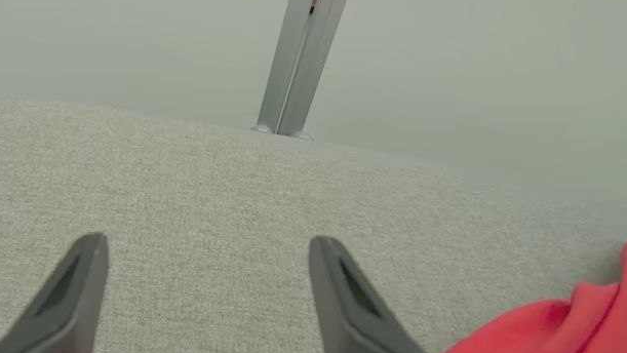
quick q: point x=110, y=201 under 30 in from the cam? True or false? True
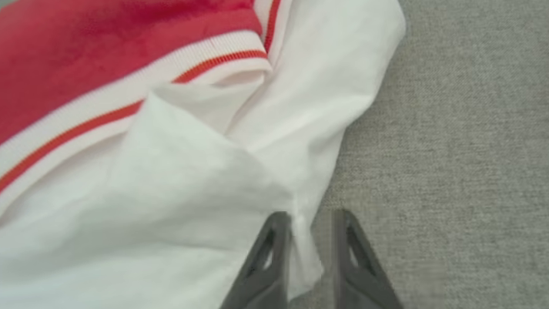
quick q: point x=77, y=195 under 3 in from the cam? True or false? False
